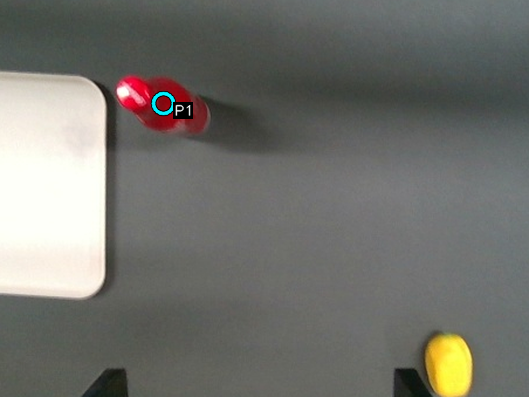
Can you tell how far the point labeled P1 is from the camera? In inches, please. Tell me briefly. The point labeled P1 sits about 15.5 inches away.
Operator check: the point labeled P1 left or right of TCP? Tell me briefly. Left, no doubt.
